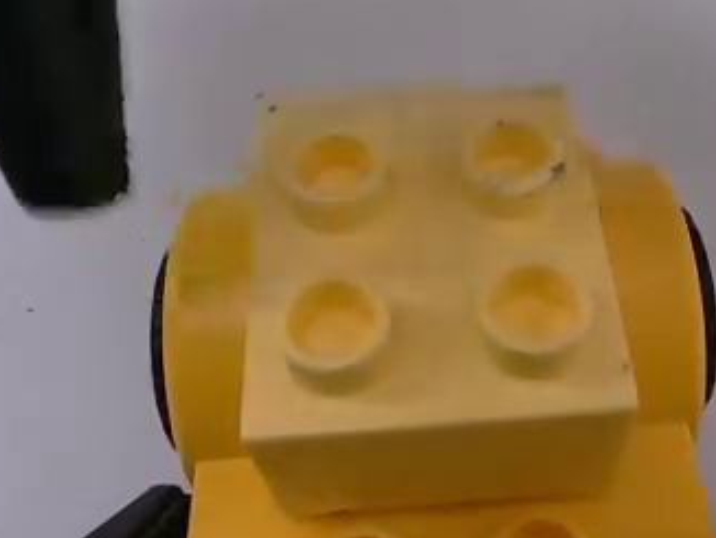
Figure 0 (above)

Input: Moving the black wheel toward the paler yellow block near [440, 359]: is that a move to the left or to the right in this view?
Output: left
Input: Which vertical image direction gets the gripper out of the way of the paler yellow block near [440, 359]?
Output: down
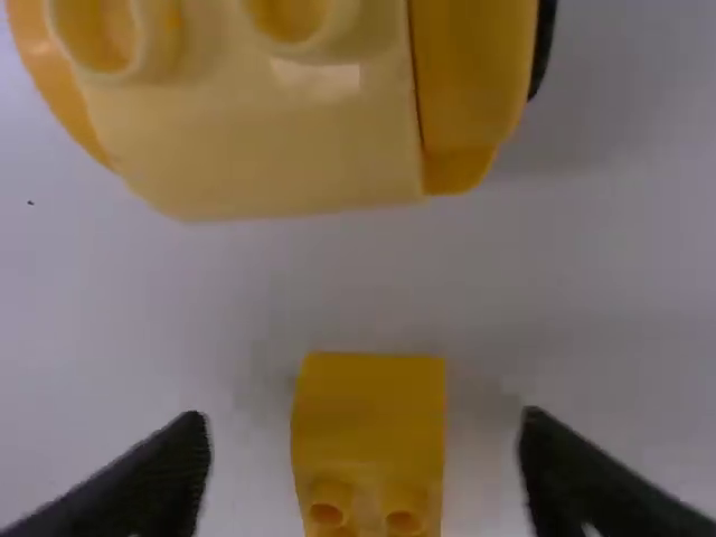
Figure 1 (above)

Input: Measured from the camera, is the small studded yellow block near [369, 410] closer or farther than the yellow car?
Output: farther
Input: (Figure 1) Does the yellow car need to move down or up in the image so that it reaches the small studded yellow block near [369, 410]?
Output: down
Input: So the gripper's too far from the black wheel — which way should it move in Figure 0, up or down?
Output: up
